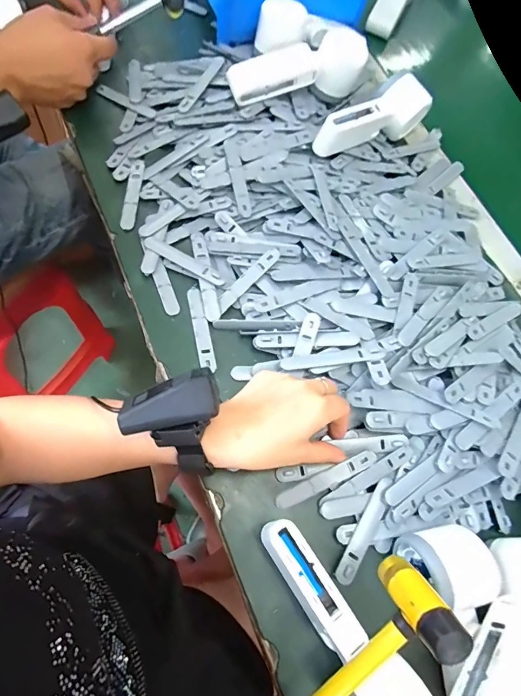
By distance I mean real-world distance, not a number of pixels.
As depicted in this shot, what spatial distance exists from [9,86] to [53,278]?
1.344 feet

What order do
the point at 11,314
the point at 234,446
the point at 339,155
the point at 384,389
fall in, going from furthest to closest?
the point at 11,314, the point at 339,155, the point at 384,389, the point at 234,446

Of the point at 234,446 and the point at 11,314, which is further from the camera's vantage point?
the point at 11,314

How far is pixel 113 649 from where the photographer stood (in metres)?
0.275

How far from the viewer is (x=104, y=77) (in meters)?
0.514

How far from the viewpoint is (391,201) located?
47.4 cm

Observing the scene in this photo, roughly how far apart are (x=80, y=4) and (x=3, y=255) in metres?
0.330

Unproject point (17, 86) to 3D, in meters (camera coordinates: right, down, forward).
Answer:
(-0.262, -0.277, 0.410)

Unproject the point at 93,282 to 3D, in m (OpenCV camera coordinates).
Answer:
(-0.554, -0.211, 1.244)

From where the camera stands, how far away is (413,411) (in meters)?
0.364

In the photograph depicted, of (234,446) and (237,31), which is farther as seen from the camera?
(237,31)

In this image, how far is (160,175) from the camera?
0.453 m

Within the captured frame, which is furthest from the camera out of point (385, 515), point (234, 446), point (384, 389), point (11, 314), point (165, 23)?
point (11, 314)

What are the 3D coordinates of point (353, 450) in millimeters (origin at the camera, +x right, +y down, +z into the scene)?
(82, 94, 356)

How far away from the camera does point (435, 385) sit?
386mm

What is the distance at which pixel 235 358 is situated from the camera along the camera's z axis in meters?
0.385

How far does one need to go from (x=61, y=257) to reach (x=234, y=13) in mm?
894

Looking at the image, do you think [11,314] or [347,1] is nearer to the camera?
[347,1]

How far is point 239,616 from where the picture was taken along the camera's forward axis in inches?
16.25

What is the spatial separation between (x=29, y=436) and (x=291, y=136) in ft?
1.398

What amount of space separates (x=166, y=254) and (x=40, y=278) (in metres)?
0.424

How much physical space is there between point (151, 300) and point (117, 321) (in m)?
0.851

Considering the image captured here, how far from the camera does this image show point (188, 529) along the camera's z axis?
0.949 meters
